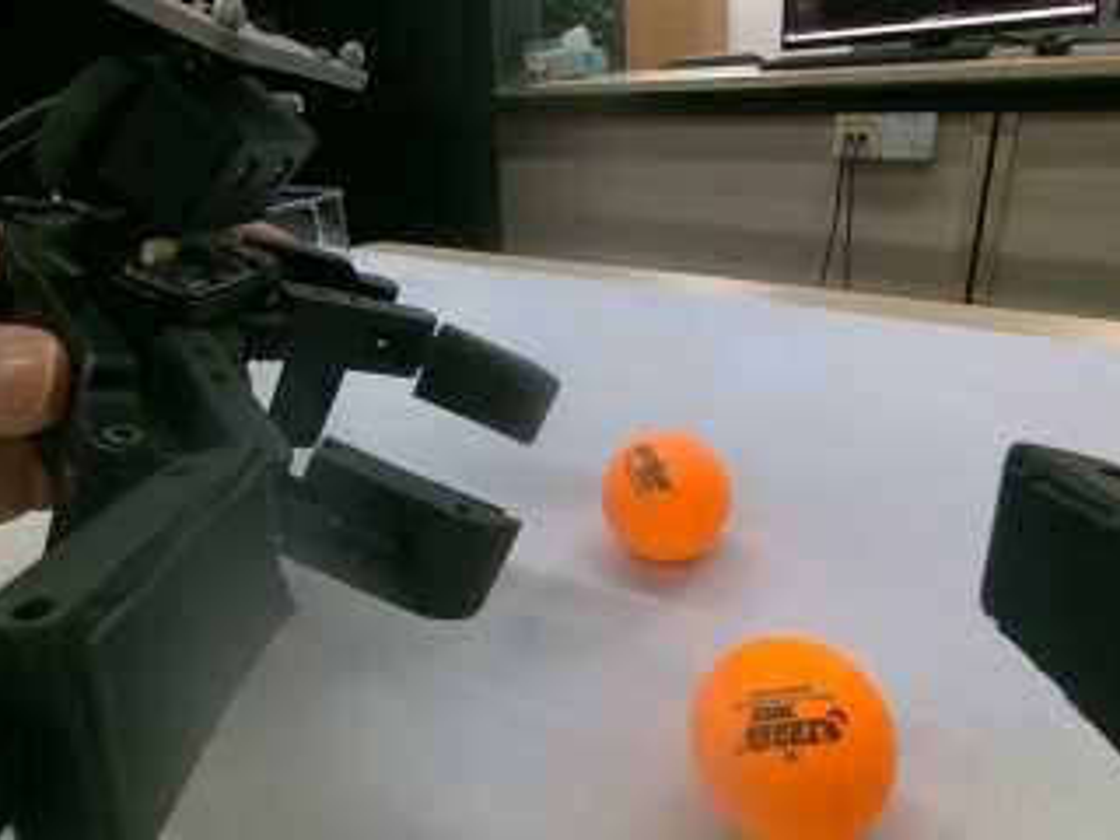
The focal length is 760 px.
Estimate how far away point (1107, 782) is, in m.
0.162
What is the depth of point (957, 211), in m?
1.365
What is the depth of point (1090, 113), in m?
1.203
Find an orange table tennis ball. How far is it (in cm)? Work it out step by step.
Location: (789, 726)
Edges: (691, 738), (894, 738)
Size in pixels = 894 - 691 = 203 px
Real size ≈ 3.8 cm
Depth = focal length · real size / size in pixels = 760 · 3.8 / 203 = 14.2 cm
